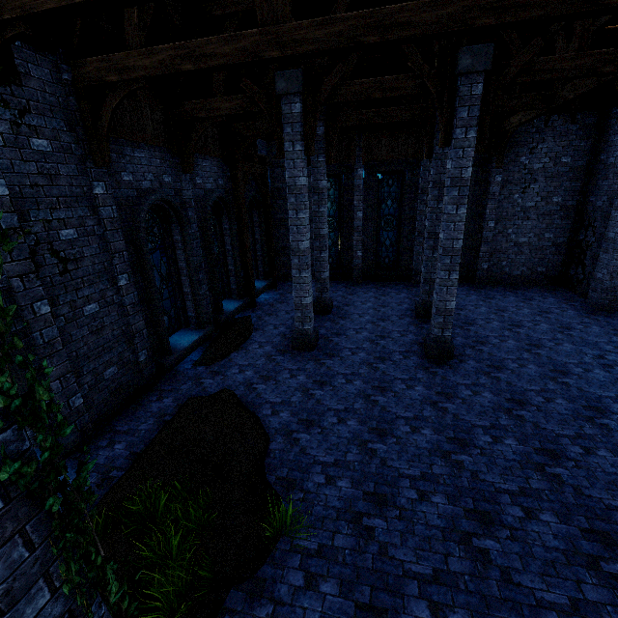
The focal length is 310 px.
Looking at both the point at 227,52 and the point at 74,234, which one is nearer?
the point at 227,52

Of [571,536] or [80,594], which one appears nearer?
[80,594]

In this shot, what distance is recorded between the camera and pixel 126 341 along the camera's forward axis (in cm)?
724

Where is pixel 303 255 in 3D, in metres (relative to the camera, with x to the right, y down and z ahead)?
(-0.15, -1.50, 8.66)

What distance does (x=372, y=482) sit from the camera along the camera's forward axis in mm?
5203

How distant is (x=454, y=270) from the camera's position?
7.96m

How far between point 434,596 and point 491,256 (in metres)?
14.5

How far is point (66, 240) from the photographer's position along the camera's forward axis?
5781mm

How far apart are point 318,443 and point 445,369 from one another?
14.1 feet

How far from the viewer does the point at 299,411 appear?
696 centimetres

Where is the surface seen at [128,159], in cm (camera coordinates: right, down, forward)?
(-415, -343, 711)

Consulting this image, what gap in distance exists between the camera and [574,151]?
500 inches

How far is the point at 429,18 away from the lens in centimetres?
429

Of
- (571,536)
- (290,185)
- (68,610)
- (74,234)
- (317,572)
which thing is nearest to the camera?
(68,610)

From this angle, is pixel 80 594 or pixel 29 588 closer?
pixel 29 588

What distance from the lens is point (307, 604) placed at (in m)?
3.69

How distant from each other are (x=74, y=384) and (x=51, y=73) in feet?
18.4

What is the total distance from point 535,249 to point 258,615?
1660cm

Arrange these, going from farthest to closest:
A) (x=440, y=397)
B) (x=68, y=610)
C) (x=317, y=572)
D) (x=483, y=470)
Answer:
1. (x=440, y=397)
2. (x=483, y=470)
3. (x=317, y=572)
4. (x=68, y=610)

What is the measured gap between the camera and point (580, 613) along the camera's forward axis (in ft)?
11.5

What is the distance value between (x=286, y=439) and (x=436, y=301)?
17.3 feet

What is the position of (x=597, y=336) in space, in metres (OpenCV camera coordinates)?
(9.07, 0.87, 9.73)

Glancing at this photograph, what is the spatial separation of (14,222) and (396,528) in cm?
749
